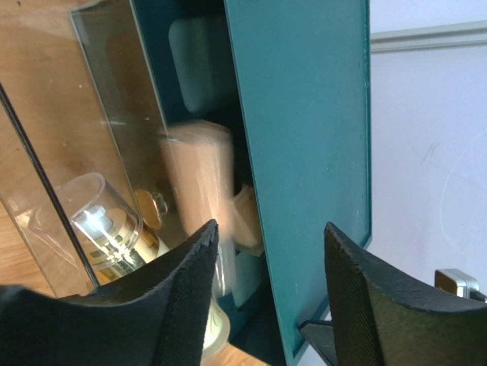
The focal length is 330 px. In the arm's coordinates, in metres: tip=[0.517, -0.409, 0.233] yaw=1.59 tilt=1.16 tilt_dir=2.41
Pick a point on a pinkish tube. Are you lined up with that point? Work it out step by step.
Pinkish tube: at (198, 183)
Where the gripper would land if it went straight down: (131, 202)
Offset right in the picture ~ 0.047 m
Offset up in the picture ~ 0.008 m
Picture right, in the arm's axes = (cos(yaw), sin(yaw)) = (cos(1.59), sin(1.59)) = (-0.019, 1.000)
Picture up, in the arm's axes = (-sin(yaw), cos(yaw)) = (-1.000, -0.019)
Move = offset right * picture right + offset up * picture up = 0.047 * (-0.019, 1.000) + 0.008 * (-1.000, -0.019) = (-0.009, 0.047) m
New position = tip + move = (0.517, -0.409) + (-0.009, 0.047) = (0.508, -0.362) m
Length of the move = sqrt((-0.009)**2 + 0.047**2) = 0.048 m
Lined up (within 0.02 m)? 0.048 >= 0.02, so no
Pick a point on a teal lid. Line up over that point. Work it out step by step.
Teal lid: at (301, 114)
Where the gripper would land if it went straight down: (131, 202)
Offset right in the picture ~ 0.114 m
Offset up in the picture ~ 0.059 m
Picture right, in the arm's axes = (cos(yaw), sin(yaw)) = (cos(1.59), sin(1.59)) = (-0.019, 1.000)
Picture up, in the arm's axes = (-sin(yaw), cos(yaw)) = (-1.000, -0.019)
Move = offset right * picture right + offset up * picture up = 0.114 * (-0.019, 1.000) + 0.059 * (-1.000, -0.019) = (-0.061, 0.113) m
New position = tip + move = (0.517, -0.409) + (-0.061, 0.113) = (0.456, -0.296) m
Length of the move = sqrt((-0.061)**2 + 0.113**2) = 0.128 m
Lined up before moving (within 0.02 m)? 0.128 >= 0.02, so no
